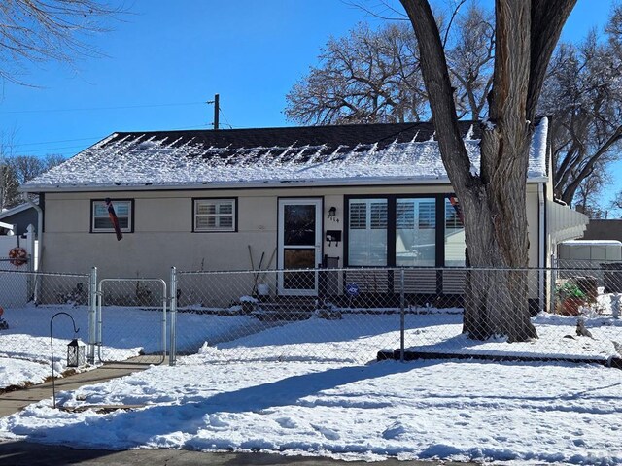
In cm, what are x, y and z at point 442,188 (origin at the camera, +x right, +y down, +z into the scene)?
(287, -96, 1422)

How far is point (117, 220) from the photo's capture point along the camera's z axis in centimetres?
1608

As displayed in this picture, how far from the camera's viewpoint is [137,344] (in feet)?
36.1

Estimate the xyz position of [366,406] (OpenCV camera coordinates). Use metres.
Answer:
(0.56, 1.74, 6.53)

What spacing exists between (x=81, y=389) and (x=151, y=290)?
8.47 meters

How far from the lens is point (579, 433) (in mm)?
5504

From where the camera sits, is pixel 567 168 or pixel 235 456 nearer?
pixel 235 456

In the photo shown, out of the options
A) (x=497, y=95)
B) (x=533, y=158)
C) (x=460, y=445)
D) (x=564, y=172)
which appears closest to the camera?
(x=460, y=445)

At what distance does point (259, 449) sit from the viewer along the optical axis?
550 cm

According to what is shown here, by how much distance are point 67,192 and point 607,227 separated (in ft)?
123

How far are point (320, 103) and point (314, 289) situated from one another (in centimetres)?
1998

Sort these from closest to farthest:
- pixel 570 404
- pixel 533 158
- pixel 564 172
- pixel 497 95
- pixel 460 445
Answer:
pixel 460 445 → pixel 570 404 → pixel 497 95 → pixel 533 158 → pixel 564 172

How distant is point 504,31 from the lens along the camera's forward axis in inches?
329

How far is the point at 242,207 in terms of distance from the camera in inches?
609

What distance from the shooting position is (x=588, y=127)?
34.2 metres

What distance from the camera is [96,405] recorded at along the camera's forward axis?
23.0 ft

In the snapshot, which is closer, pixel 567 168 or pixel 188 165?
pixel 188 165

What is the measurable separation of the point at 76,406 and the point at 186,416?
56.1 inches

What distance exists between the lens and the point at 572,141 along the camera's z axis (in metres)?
35.1

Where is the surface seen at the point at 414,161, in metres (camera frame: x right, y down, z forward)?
(2.39, -1.65, 15.04)

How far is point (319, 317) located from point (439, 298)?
277cm

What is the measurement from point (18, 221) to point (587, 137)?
28.3 m
